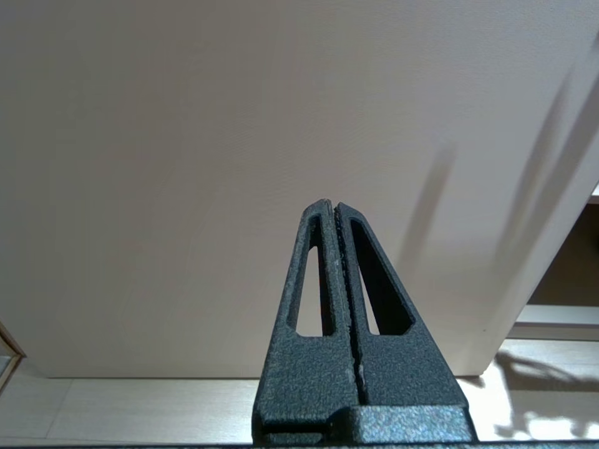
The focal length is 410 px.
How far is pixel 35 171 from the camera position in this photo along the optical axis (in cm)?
51.9

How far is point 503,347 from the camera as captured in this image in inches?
37.25

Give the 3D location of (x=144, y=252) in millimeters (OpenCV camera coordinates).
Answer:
(-234, 43, 612)

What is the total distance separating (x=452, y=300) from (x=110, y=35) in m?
0.638

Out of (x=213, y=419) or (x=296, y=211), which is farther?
(x=213, y=419)

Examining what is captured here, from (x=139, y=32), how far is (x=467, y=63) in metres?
0.350

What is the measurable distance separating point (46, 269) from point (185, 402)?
37.7cm

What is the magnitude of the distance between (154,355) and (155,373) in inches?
2.65

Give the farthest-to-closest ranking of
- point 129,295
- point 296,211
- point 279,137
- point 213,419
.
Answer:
point 213,419, point 129,295, point 296,211, point 279,137

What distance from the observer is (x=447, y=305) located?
2.357ft

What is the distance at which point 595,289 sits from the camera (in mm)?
1012

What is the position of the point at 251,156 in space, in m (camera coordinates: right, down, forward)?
(-0.059, -0.086, 0.512)

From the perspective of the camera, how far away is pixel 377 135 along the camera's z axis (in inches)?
19.63

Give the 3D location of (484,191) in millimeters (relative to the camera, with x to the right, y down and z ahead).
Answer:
(255, -45, 560)

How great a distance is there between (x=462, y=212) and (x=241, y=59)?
0.365 metres

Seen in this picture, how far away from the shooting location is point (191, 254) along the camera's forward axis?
616 millimetres

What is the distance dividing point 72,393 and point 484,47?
933mm

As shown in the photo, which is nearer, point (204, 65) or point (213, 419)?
point (204, 65)

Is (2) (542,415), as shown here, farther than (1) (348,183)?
Yes

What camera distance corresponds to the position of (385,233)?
601 mm

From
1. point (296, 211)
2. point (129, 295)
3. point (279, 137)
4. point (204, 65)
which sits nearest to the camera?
point (204, 65)

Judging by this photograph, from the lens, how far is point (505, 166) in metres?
0.535

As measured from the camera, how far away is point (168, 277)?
647 millimetres
